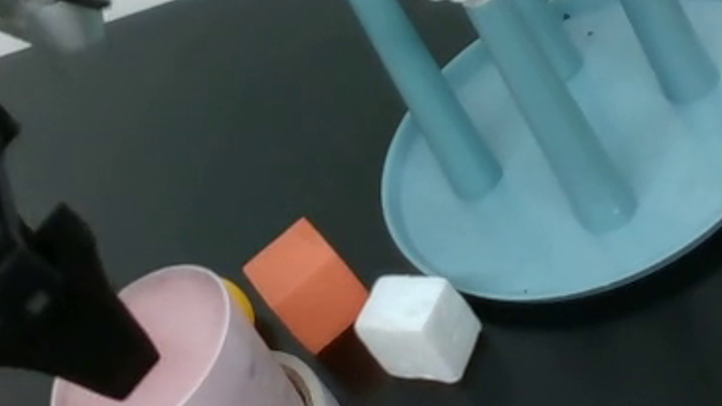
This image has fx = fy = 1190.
the orange block width: 4.3 centimetres.
the orange block depth value: 42.9 centimetres.
